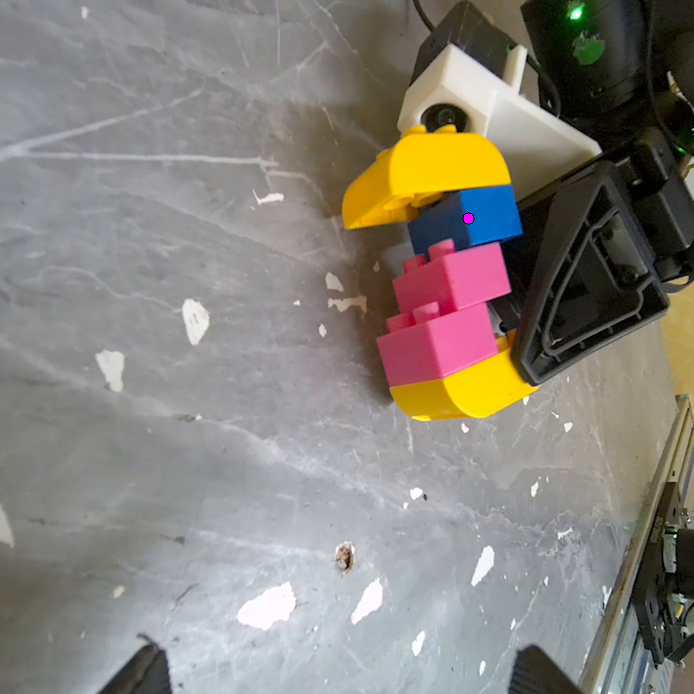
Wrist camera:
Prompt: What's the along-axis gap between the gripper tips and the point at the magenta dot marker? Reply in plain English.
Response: The point at the magenta dot marker lies ahead of the gripper tips, along the gripper axis, by 119 mm.

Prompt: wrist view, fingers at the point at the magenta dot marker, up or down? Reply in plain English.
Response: For pointing at the point at the magenta dot marker, the required shift in the wrist image is up.

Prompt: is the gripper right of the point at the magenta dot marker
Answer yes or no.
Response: No.

